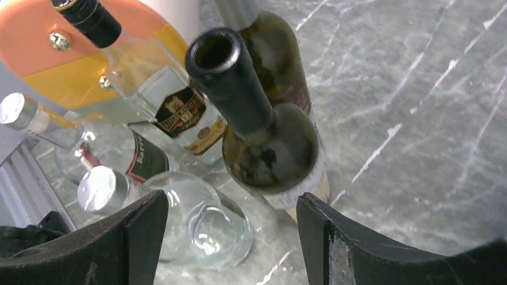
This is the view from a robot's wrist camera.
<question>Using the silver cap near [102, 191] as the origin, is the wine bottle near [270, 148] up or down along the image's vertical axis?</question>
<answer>Up.</answer>
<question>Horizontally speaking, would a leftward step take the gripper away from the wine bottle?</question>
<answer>Yes.</answer>
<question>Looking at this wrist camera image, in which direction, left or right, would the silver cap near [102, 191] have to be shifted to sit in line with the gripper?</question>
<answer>Right.</answer>
